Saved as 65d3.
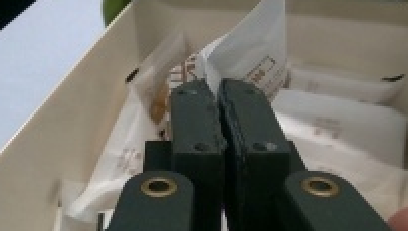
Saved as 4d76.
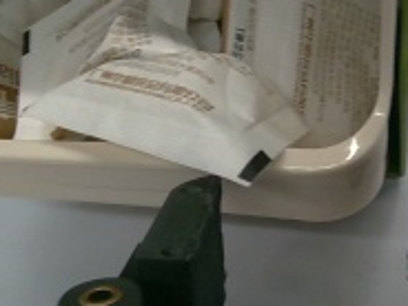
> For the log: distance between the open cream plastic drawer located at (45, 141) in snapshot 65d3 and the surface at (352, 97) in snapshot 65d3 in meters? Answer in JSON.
{"value_m": 0.133}
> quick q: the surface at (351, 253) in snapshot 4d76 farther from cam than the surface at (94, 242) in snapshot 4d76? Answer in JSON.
{"value": false}
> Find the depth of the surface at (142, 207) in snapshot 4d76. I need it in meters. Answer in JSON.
{"value_m": 0.188}
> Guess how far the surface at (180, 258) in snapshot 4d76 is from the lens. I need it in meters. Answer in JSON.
{"value_m": 0.070}
